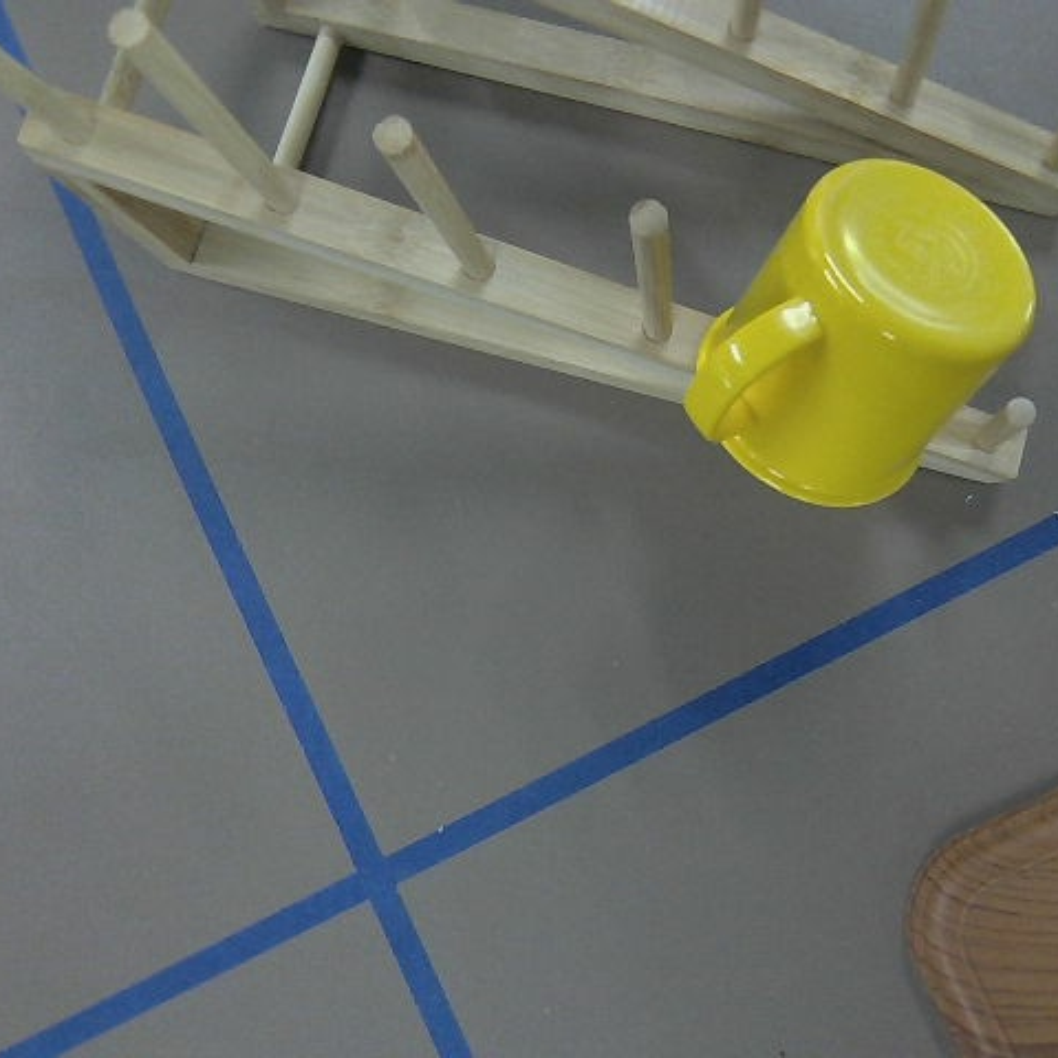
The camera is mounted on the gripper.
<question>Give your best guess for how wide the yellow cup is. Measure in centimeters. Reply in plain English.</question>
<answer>I'd estimate 6.3 cm.</answer>
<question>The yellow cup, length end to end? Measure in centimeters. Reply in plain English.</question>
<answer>It's about 9.4 cm long.</answer>
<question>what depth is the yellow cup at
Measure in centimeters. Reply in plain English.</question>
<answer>The yellow cup sits about 24.6 cm away.</answer>
